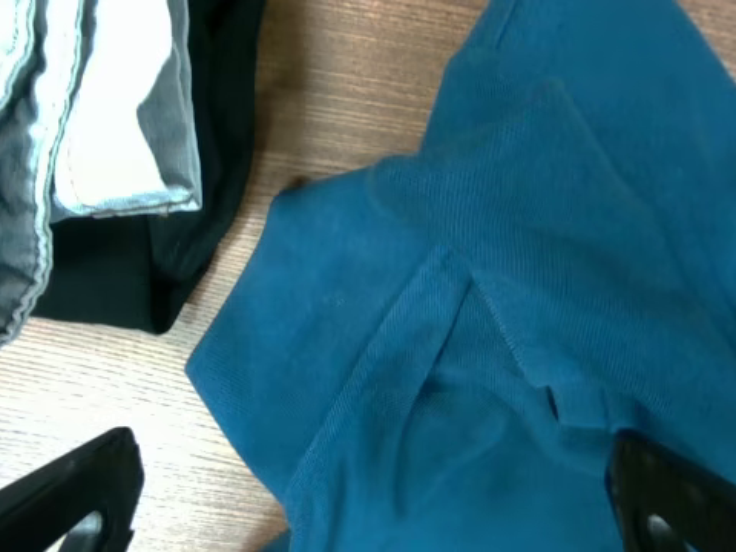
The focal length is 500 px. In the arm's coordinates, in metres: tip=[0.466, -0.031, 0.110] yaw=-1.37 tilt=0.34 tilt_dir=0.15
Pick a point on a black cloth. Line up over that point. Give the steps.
Black cloth: pixel (129, 259)
Spot straight below the gripper: (370, 335)
Offset right in the picture ≈ -0.085 m
Offset up in the picture ≈ 0.030 m
Picture right, in the arm's axes = (cos(yaw), sin(yaw)) = (cos(-1.37), sin(-1.37)) = (0.199, -0.980)
Picture up, in the arm's axes = (-sin(yaw), cos(yaw)) = (0.980, 0.199)
Move = offset right · picture right + offset up · picture up = -0.085 · (0.199, -0.980) + 0.030 · (0.980, 0.199) = (0.012, 0.089) m
New position = tip + move = (0.466, -0.031) + (0.012, 0.089) = (0.478, 0.058) m
Distance to move = √(0.012² + 0.089²) = 0.090 m
Lined up before the move (within 0.02 m)? 0.090 ≥ 0.02, so no
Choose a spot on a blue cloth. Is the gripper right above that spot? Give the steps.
Blue cloth: pixel (580, 276)
Spot straight below the gripper: (370, 335)
Offset right in the picture ≈ 0.078 m
Offset up in the picture ≈ 0.025 m
Picture right, in the arm's axes = (cos(yaw), sin(yaw)) = (cos(-1.37), sin(-1.37)) = (0.199, -0.980)
Picture up, in the arm's axes = (-sin(yaw), cos(yaw)) = (0.980, 0.199)
Move = offset right · picture right + offset up · picture up = 0.078 · (0.199, -0.980) + 0.025 · (0.980, 0.199) = (0.040, -0.071) m
New position = tip + move = (0.466, -0.031) + (0.040, -0.071) = (0.506, -0.102) m
Distance to move = √(0.040² + (-0.071)²) = 0.081 m
Lined up (within 0.02 m)? 0.081 ≥ 0.02, so no
